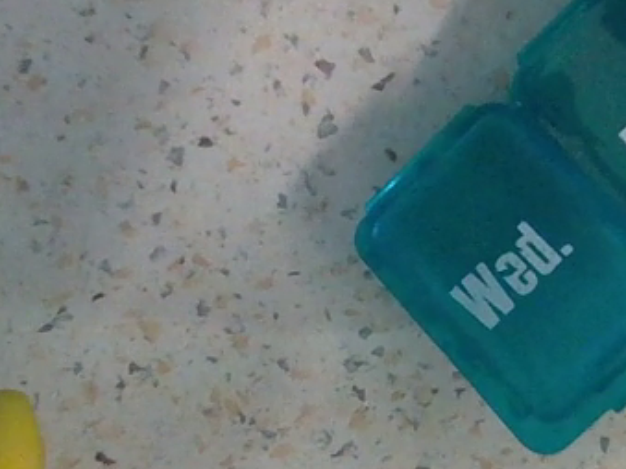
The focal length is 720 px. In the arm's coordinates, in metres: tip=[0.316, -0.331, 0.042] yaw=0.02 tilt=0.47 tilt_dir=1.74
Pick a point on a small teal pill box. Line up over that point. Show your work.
Small teal pill box: pixel (602, 211)
Going straight down, the gripper lands at: (404, 372)
Gap right in the picture ≈ 0.029 m
Gap up in the picture ≈ 0.028 m
Picture right, in the arm's axes = (cos(yaw), sin(yaw)) = (cos(0.02), sin(0.02)) = (1.000, 0.020)
Picture up, in the arm's axes = (-sin(yaw), cos(yaw)) = (-0.020, 1.000)
Move = gap right × picture right + gap up × picture up = 0.029 × (1.000, 0.020) + 0.028 × (-0.020, 1.000) = (0.028, 0.029) m
Target = tip + move = (0.316, -0.331) + (0.028, 0.029) = (0.344, -0.302) m
Length of the move = √(0.028² + 0.029²) = 0.040 m
Lined up already (within 0.02 m)? 0.040 ≥ 0.02, so no
